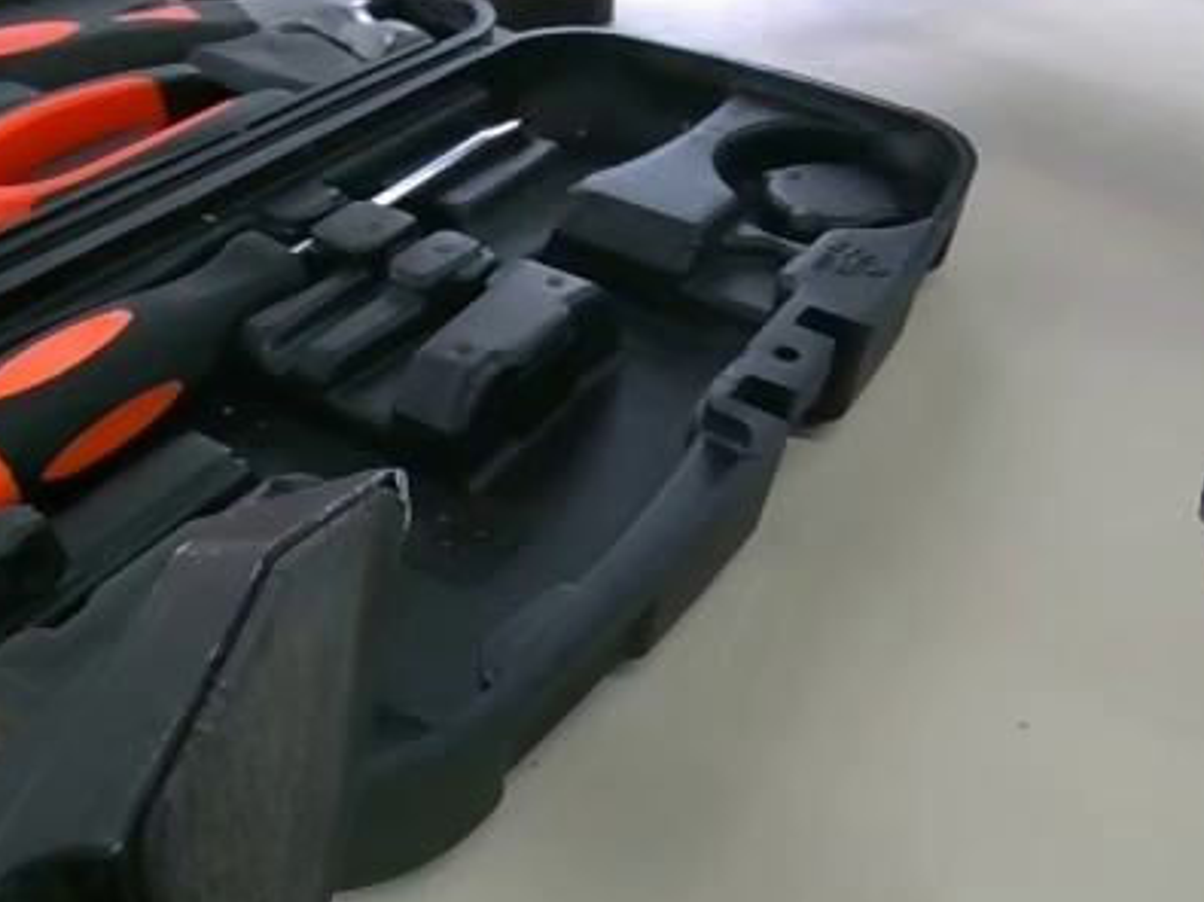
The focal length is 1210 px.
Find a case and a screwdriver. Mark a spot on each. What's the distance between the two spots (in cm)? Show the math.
Case: at (662, 251), depth ≈ 26.6 cm
Screwdriver: at (53, 409), depth ≈ 20.7 cm
Offset across the image ≈ 10.9 cm
Depth offset = 26.6 - 20.7 = 5.9 cm
Distance = √(offset across the image² + depth offset²) = √(10.9² + 5.9²) = 12.4 cm
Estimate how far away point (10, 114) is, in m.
0.284
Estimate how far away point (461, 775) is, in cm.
16.1
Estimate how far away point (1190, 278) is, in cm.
31.2
